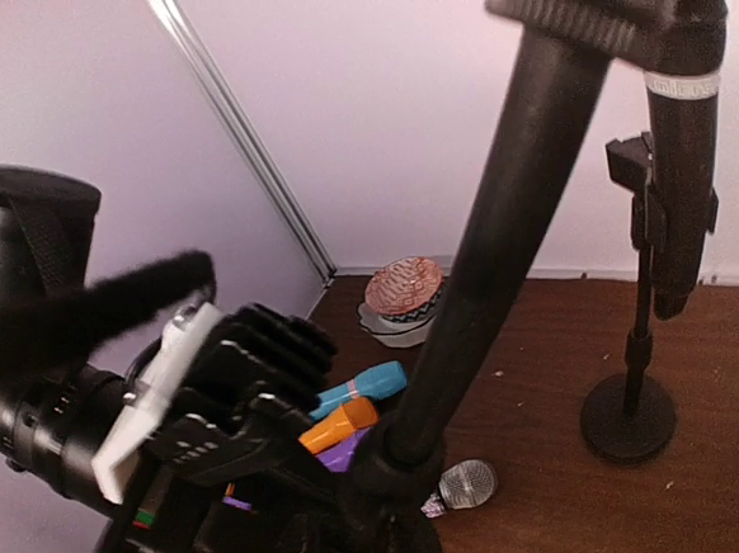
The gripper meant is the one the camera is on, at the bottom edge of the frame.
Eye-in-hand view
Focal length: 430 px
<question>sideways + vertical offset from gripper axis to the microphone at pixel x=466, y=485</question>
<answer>4.8 in right, then 9.0 in down</answer>
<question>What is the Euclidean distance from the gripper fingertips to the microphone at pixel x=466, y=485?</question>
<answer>about 13.3 in</answer>
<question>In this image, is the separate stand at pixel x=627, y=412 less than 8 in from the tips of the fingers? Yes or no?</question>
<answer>no</answer>
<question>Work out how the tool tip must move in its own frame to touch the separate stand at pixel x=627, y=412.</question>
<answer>11.7 in right, then 6.6 in down, then 9.1 in forward</answer>
